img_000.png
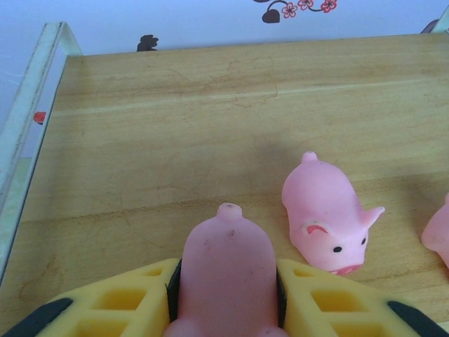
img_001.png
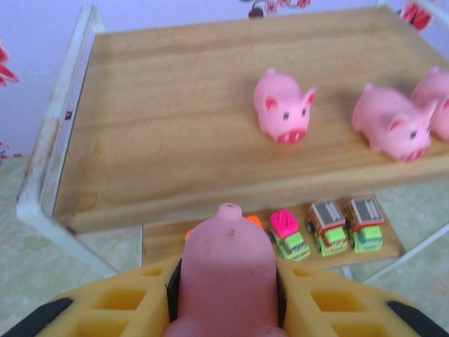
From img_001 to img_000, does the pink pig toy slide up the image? no
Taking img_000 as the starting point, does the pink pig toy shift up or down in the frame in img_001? up
